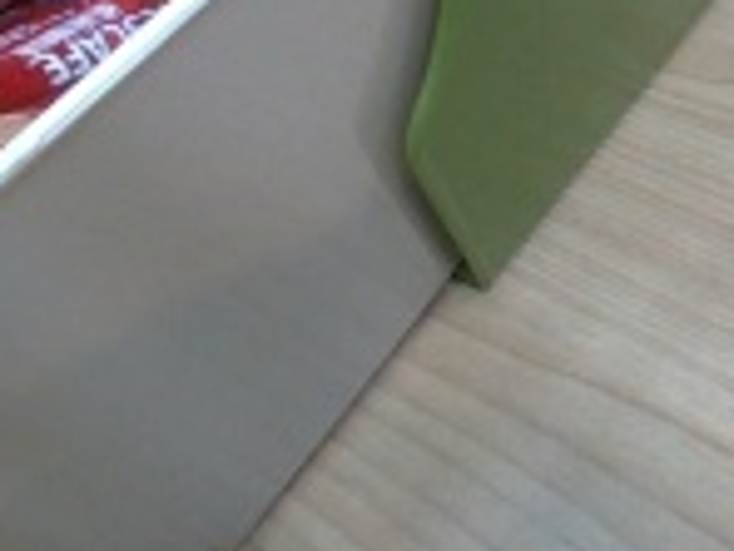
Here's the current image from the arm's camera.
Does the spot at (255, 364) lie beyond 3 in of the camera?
Yes
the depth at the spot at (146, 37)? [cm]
I'd estimate 8.6 cm.
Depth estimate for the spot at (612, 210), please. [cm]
Approximately 23.3 cm.
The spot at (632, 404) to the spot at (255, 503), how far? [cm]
~7.1 cm
